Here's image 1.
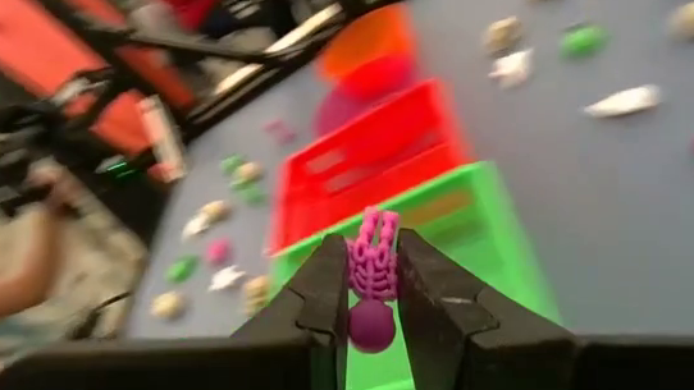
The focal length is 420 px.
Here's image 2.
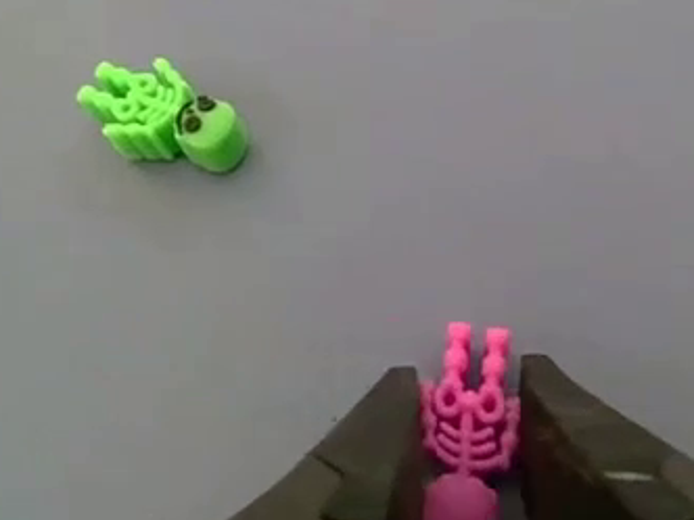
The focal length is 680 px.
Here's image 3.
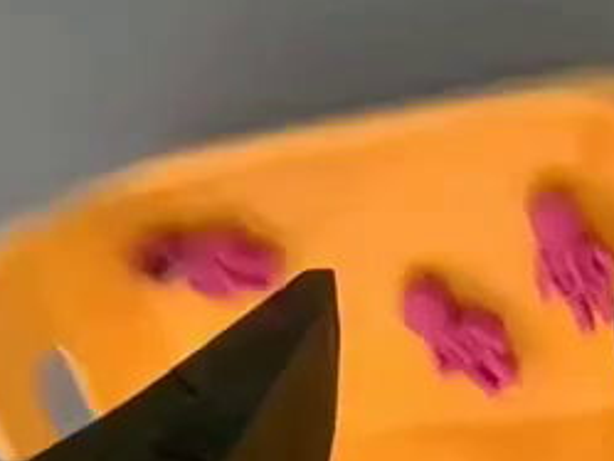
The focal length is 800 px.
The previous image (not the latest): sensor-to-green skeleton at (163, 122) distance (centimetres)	13
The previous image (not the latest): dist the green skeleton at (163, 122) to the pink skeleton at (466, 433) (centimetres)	8
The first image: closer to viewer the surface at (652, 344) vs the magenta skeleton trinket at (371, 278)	surface at (652, 344)
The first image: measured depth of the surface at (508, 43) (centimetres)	40
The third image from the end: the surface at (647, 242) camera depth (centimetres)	23
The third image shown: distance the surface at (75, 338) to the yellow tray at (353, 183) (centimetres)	7
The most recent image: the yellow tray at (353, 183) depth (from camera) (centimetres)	18
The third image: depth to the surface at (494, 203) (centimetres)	18
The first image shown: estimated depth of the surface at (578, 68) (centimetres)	33
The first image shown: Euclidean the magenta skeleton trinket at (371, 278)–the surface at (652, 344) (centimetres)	7
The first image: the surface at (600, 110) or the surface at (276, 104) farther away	surface at (276, 104)
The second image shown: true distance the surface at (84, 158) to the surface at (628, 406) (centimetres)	11
